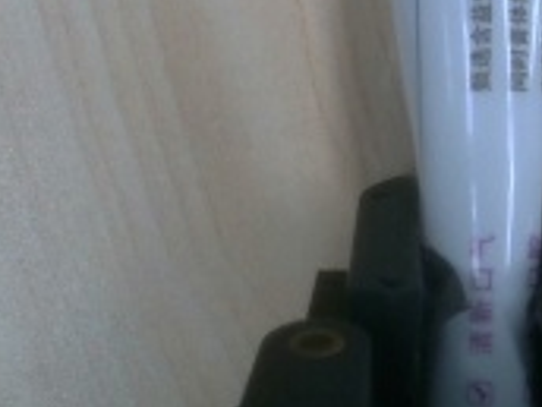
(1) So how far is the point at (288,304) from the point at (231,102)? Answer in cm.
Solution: Roughly 3.5 cm
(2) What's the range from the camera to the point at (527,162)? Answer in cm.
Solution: Roughly 7.1 cm
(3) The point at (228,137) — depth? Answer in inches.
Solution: Roughly 4.6 in
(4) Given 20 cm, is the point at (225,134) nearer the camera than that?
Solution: Yes
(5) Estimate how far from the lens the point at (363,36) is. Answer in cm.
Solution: Roughly 11.2 cm
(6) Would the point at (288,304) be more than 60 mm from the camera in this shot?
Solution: Yes
